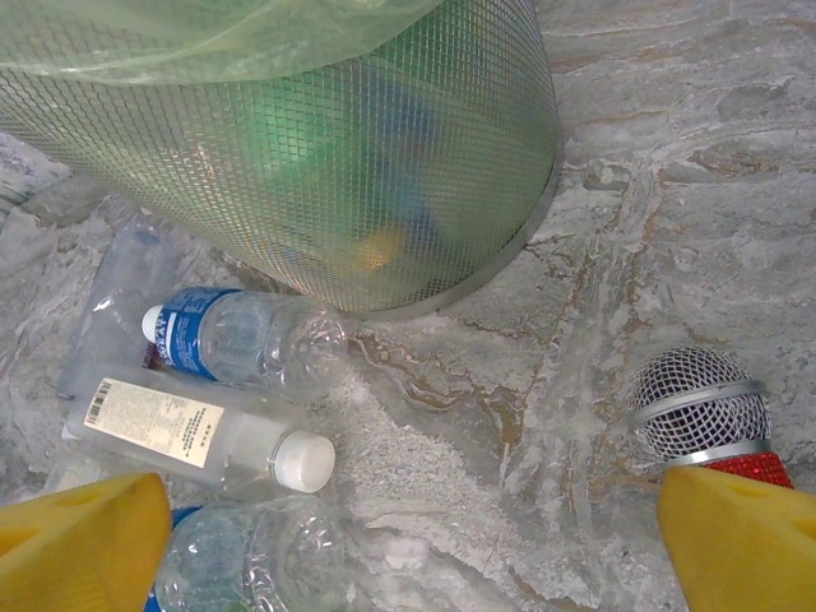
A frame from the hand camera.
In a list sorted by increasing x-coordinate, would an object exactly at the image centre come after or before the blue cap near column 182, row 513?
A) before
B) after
B
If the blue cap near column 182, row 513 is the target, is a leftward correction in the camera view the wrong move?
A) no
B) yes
A
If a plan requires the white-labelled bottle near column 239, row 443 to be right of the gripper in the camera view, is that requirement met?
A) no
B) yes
A
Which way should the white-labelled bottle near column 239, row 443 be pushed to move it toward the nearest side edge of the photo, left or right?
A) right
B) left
B
